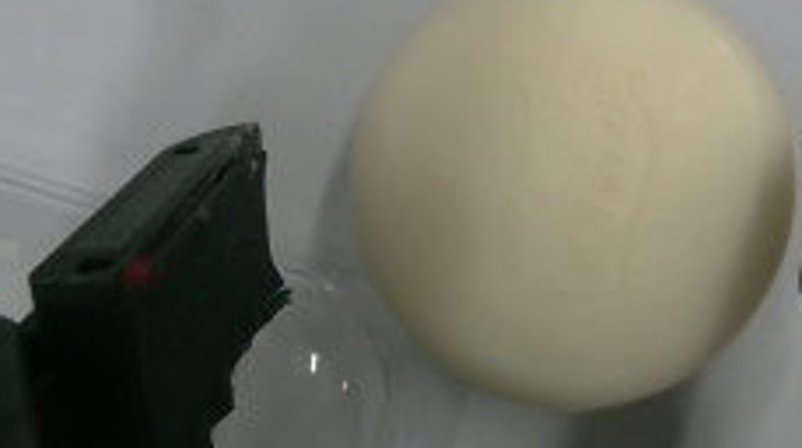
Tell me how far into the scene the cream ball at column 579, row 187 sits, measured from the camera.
10.6 cm, roughly.
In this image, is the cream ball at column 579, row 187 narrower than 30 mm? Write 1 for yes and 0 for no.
0
